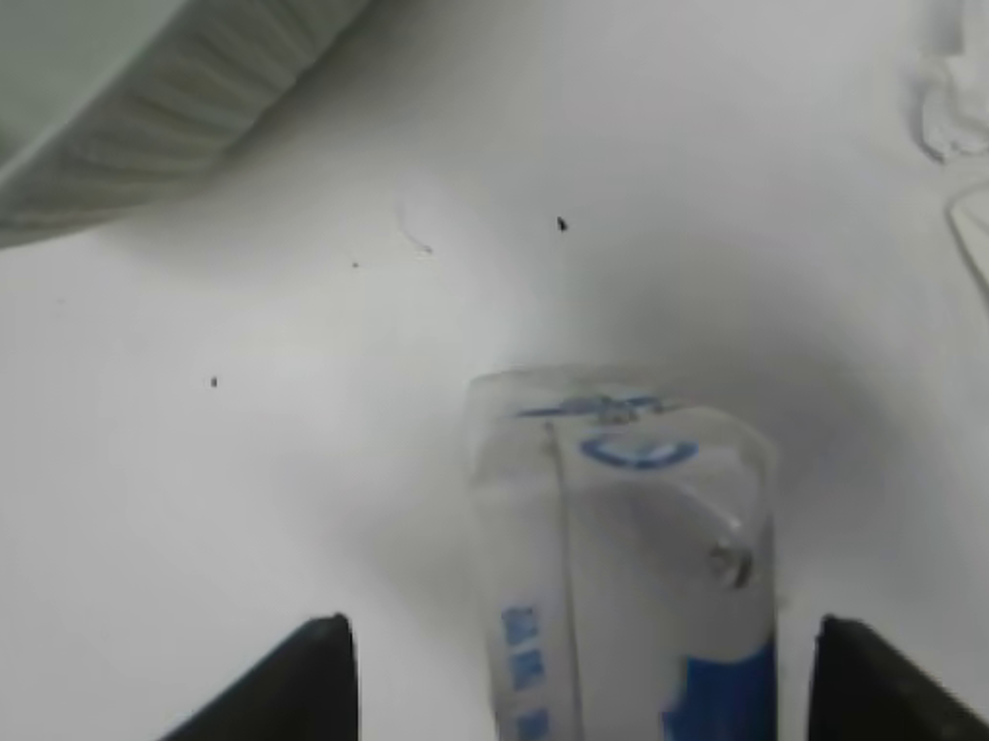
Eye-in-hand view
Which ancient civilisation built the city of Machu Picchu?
Machu Picchu was built by the Inca.

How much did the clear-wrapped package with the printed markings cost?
The photo gives no way to tell what the package cost.

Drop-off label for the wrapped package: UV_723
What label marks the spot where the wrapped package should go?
The package should go to the spot labelled UV_723.

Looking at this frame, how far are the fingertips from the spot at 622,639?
About 0.016 m

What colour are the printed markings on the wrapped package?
The markings are blue.

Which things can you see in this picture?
I can see a wrapped package with printing, part of a pale ridged-rim dish or plate, some clear plastic at the right edge, a few dark specks on a white surface, and two dark gripper tips.

